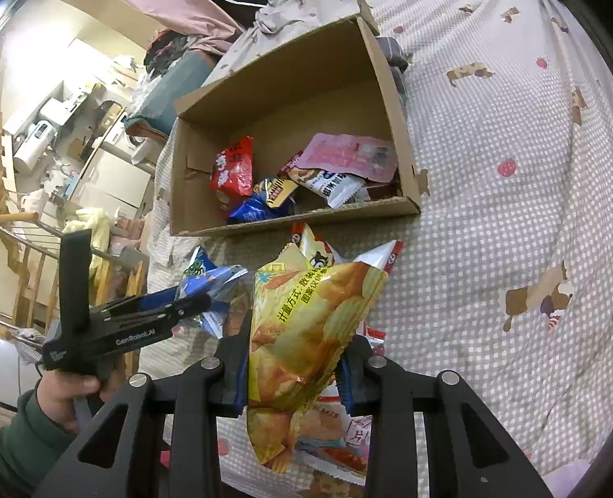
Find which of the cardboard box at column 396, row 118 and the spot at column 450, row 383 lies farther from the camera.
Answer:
the cardboard box at column 396, row 118
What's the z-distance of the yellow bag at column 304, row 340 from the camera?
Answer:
7.9cm
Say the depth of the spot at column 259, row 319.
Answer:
8.8cm
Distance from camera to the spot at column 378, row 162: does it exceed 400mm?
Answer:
nope
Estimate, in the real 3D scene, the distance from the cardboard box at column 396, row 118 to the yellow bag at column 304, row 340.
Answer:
16.4cm
